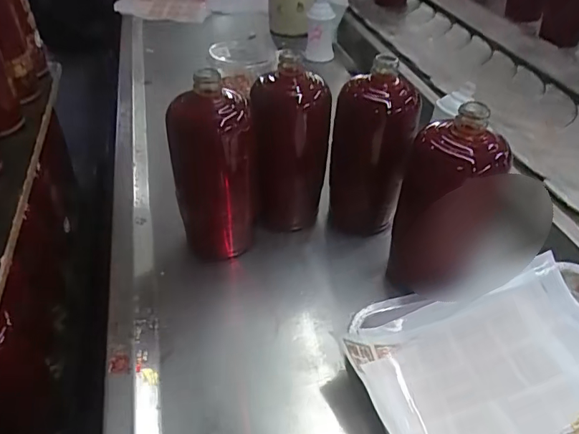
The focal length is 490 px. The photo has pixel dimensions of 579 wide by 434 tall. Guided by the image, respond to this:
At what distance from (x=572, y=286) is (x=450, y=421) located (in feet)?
0.63

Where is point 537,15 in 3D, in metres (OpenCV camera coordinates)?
(0.516, -0.421, 1.026)

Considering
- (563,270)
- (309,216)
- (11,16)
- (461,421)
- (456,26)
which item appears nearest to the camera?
(461,421)

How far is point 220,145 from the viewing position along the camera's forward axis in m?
0.46

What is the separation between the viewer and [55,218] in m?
0.72

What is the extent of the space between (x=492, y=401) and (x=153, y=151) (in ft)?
2.76

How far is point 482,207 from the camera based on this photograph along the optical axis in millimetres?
446

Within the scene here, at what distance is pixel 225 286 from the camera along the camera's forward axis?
0.51m

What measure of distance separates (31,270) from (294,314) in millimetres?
383

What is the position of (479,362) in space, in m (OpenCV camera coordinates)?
(0.165, 0.127, 0.428)

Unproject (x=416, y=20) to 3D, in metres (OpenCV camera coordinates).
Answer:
(0.286, -0.443, 1.108)

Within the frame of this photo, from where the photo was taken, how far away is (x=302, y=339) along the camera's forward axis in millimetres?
450

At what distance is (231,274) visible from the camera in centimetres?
51.8

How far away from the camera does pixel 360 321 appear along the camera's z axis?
43.9 cm

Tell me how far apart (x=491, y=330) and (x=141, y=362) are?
31.3 centimetres

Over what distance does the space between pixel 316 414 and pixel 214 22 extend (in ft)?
3.29

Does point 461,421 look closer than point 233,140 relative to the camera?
Yes

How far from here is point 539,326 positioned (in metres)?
0.45

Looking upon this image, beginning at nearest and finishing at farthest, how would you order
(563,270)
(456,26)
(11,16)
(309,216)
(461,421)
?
(461,421)
(563,270)
(309,216)
(11,16)
(456,26)

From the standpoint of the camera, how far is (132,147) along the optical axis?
2.302 feet

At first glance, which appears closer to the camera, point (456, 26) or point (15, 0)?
point (15, 0)

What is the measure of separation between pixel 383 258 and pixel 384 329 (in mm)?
113
